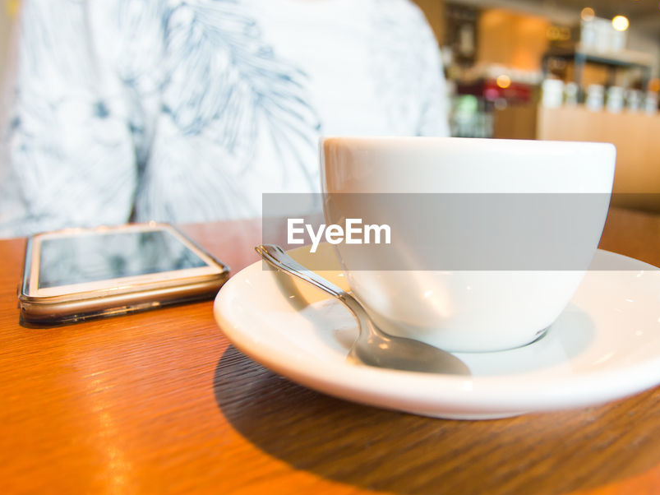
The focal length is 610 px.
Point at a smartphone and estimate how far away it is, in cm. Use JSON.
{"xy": [113, 273], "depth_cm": 28.5}
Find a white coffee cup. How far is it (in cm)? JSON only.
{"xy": [468, 232], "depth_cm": 17.9}
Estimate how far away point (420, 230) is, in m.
0.182
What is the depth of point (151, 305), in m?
0.261
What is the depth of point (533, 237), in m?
0.182
